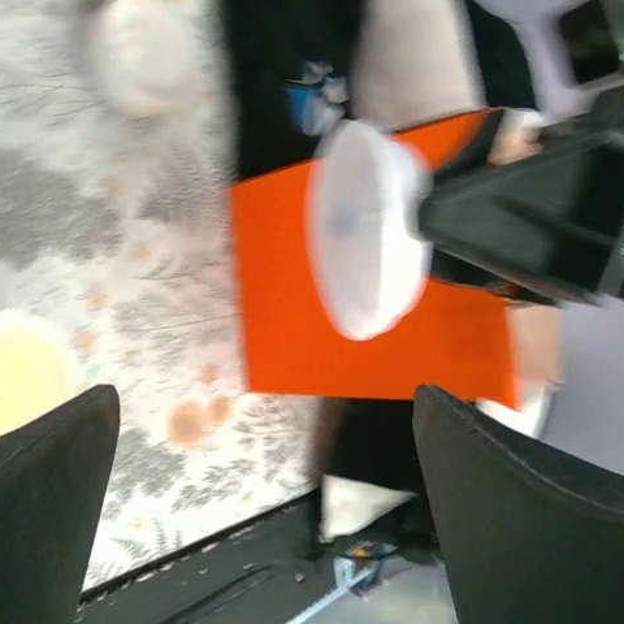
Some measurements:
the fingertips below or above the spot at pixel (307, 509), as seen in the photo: above
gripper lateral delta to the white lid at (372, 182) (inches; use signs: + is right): +1.6
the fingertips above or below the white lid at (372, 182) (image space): below
